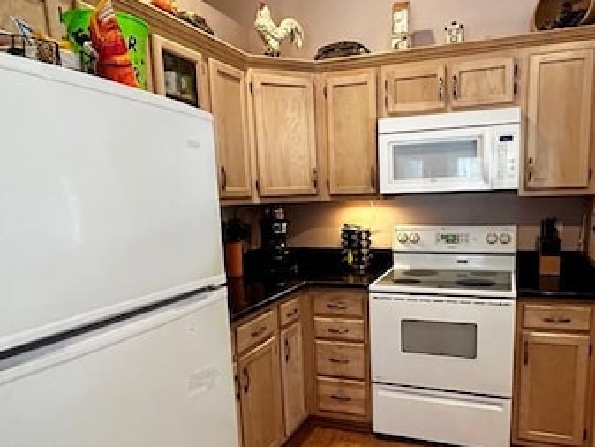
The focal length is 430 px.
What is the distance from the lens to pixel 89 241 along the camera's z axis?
97cm

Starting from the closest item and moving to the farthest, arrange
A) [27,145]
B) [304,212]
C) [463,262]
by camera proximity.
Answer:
[27,145]
[463,262]
[304,212]

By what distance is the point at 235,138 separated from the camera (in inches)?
100

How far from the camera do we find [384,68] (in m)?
2.66

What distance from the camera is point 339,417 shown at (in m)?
2.52

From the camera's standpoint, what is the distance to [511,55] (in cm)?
233

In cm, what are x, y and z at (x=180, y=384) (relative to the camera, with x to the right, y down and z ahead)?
(-31, 45, 119)

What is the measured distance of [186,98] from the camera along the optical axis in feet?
7.52

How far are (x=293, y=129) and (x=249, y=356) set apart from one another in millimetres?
1434

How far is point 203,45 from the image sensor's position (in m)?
2.37

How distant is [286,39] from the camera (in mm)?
3054

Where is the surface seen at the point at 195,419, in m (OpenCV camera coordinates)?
(-0.29, 0.57, 1.24)

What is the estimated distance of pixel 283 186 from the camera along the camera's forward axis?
275 cm

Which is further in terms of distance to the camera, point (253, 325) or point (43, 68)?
point (253, 325)

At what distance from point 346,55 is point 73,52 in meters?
1.94

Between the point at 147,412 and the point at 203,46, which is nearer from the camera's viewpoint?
the point at 147,412

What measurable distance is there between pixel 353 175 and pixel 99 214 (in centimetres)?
194

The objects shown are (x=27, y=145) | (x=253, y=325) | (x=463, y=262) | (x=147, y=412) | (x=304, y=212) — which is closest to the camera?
(x=27, y=145)

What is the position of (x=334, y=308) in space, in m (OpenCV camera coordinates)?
(0.24, 0.52, 2.51)

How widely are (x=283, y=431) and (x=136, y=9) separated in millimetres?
2114

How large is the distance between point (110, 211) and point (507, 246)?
2.29m

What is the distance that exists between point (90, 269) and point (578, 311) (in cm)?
208

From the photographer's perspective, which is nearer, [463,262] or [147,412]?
[147,412]
